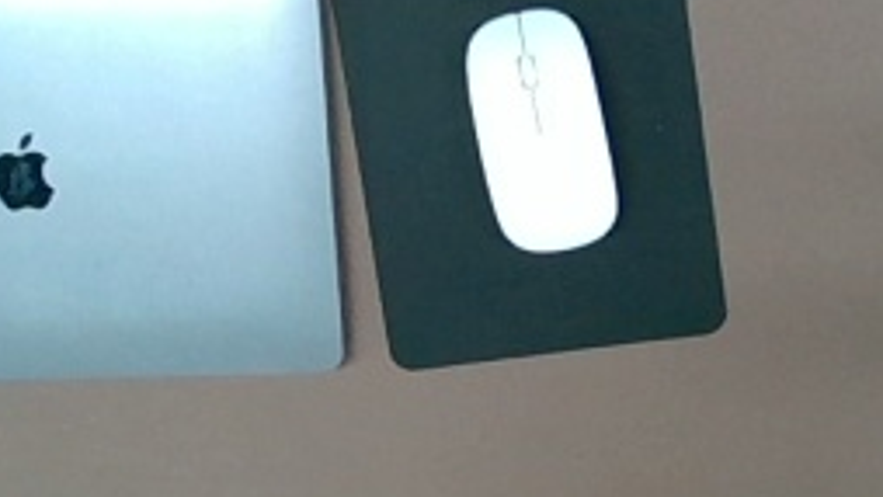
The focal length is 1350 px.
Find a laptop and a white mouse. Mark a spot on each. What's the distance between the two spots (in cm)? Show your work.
Laptop: at (8, 165), depth ≈ 64.8 cm
White mouse: at (533, 95), depth ≈ 61.9 cm
Difference in the image plane ≈ 25.5 cm
Depth difference = 64.8 − 61.9 = 2.9 cm
Distance = √(difference in the image plane² + depth difference²) = √(25.5² + 2.9²) = 25.7 cm
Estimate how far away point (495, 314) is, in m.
0.65
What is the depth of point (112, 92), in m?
0.64
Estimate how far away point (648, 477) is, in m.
0.66
